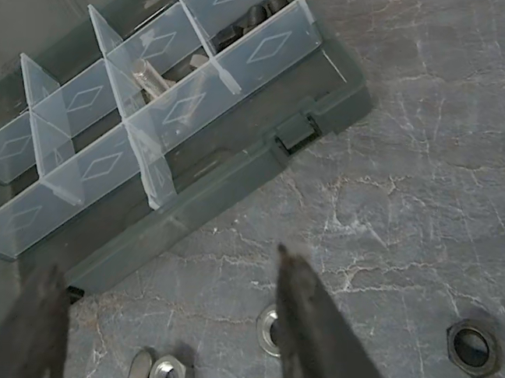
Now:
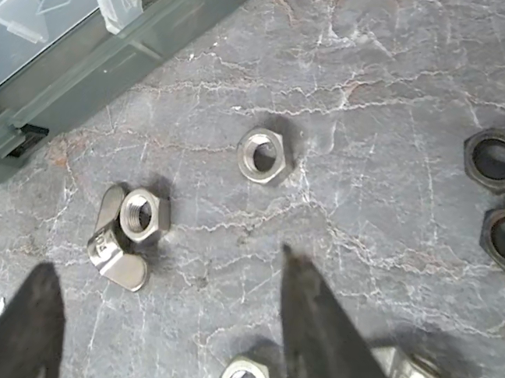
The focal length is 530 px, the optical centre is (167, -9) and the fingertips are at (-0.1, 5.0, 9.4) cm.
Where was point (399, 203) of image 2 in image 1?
out of view
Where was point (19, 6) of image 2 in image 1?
[67, 174]
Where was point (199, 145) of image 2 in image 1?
[221, 316]
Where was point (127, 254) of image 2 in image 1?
out of view
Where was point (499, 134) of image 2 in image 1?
[474, 325]
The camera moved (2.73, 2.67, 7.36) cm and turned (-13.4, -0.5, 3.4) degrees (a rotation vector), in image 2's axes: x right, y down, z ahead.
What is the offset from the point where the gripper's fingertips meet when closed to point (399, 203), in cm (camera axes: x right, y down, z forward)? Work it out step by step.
In image 1: out of view, so can't triangulate
Depth ≈ 22.3 cm
Right of the camera ≈ 9.7 cm
Down from the camera ≈ 8.4 cm
Offset = (right, down, depth) − fingertips = (9.7, 8.4, 22.3) − (-0.1, 5.0, 9.4) = (9.8, 3.4, 12.9) cm
Would closing now pinch that exact spot? no
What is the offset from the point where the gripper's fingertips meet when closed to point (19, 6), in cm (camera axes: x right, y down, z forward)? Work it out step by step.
In image 1: (67, 174)
Lens distortion: small
Without the rotation = (67, 174) rotated by (13.4, 0.5, -3.4) degrees = (84, 48)
Disparity in x = 84 − 19 = 65 px
Pixels from centre = 84 − 167 = -83 px
Depth = (focal length × move right − pixels from centre × move ahead) / disparity = (530 × 2.73 − (-83) × 7.36) / 65 = (1446.9 − (-610.88)) / 65 = 2057.78 / 65 = 31.7 cm
Right of the camera = (x − centre x) × depth / focal length = (19 − 167) × 31.7 / 530 = -8.9 cm
Down from the camera = (y − centre y) × depth / focal length = (6 − (-9)) × 31.7 / 530 = 0.9 cm
Offset = (right, down, depth) − fingertips = (-8.9, 0.9, 31.7) − (-0.1, 5.0, 9.4) = (-8.8, -4.1, 22.3) cm
Would closing now pinch that exact spot? no
